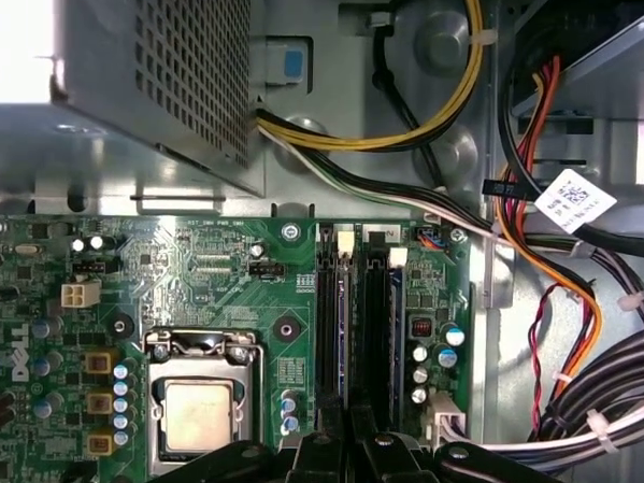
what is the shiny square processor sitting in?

it's sitting in a silver metal socket frame.

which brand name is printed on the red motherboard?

the motherboard is green, and it says dell

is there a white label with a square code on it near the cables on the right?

yes, there's a white label with a square code by the cables.

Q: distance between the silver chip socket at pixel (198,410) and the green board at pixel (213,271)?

My estimate is 6 cm.

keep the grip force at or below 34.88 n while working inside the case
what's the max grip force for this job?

the grip force limit is 34.88 n.

